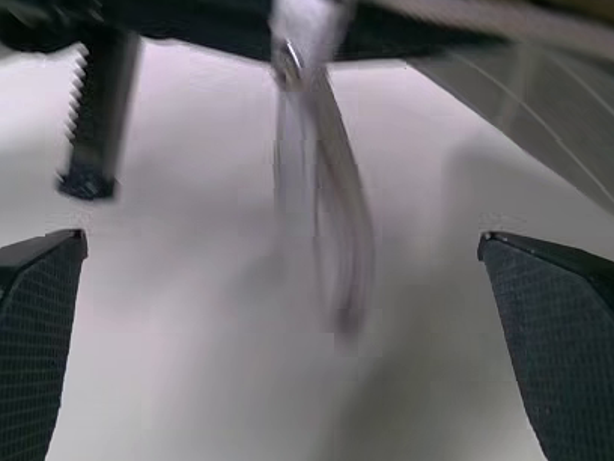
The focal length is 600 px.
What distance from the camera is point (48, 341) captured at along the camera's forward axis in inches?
3.07

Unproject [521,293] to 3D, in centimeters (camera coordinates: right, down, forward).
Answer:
(3.2, 0.9, 9.5)

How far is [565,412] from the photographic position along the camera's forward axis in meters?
0.08

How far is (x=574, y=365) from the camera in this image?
0.265ft

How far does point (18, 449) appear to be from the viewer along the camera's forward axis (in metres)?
0.07

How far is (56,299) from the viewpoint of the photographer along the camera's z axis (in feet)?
0.27

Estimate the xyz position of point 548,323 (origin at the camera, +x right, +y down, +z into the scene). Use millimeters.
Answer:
(33, 13, 87)

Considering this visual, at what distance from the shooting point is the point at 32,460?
0.07 meters

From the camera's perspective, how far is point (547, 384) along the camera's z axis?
0.285 feet

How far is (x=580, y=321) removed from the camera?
80mm

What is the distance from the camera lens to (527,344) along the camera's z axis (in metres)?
0.09
